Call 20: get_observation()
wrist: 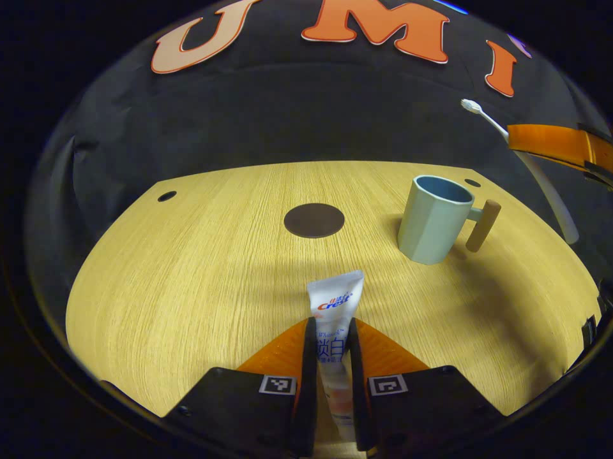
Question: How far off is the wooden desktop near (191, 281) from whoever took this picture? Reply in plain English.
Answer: The estimated depth of the wooden desktop near (191, 281) from the camera is 230 millimetres.

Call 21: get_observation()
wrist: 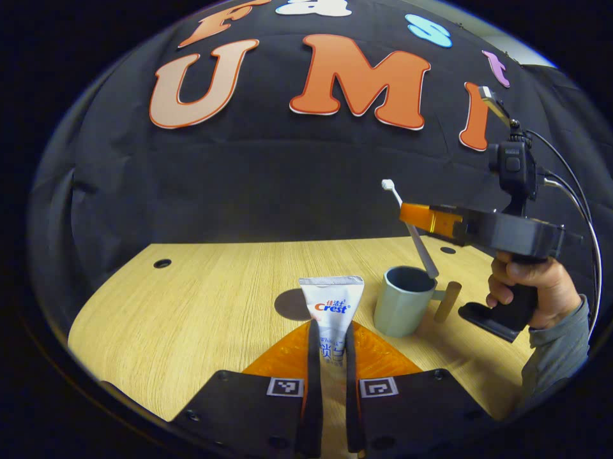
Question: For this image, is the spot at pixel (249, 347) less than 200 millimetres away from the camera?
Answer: no

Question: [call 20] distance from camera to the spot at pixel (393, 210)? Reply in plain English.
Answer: From where the picture was taken, the spot at pixel (393, 210) is about 327 millimetres away.

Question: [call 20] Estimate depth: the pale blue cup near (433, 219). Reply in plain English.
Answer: Seen from the camera, the pale blue cup near (433, 219) lies at a depth of 194 millimetres.

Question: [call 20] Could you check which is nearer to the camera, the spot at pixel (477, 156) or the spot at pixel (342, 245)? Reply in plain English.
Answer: Of the spot at pixel (477, 156) and the spot at pixel (342, 245), the one in front from the camera's view is the spot at pixel (342, 245).

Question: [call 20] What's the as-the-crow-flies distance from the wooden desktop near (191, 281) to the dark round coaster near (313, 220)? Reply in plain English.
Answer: Straight-line distance, the wooden desktop near (191, 281) to the dark round coaster near (313, 220): 202 millimetres.

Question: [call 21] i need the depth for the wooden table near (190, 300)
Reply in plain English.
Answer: The distance between the lens and the wooden table near (190, 300) is 320 millimetres.

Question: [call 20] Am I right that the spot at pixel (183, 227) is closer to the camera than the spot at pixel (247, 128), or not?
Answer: yes

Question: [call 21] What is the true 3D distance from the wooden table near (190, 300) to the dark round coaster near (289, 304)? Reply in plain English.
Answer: In the real scene, the wooden table near (190, 300) and the dark round coaster near (289, 304) are separated by 191 millimetres, point to point.

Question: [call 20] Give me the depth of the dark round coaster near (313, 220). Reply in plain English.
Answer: The dark round coaster near (313, 220) lies at roughly 310 millimetres from the camera.

